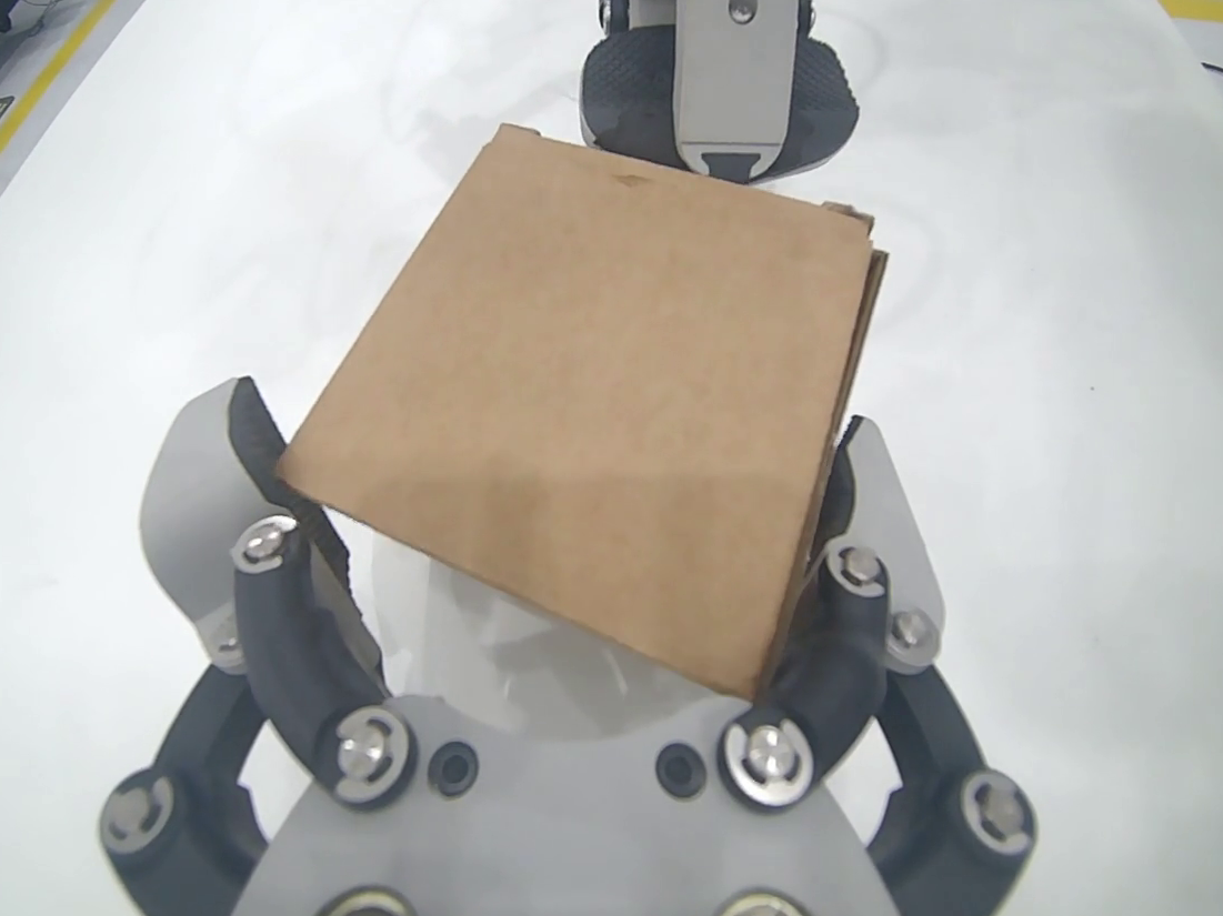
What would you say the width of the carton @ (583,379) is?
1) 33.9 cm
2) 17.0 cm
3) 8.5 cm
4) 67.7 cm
3

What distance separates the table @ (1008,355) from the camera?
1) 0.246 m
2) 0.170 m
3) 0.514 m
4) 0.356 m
2

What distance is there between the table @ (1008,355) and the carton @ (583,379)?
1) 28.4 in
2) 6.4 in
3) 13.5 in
2

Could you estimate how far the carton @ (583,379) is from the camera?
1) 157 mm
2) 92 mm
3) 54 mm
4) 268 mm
2

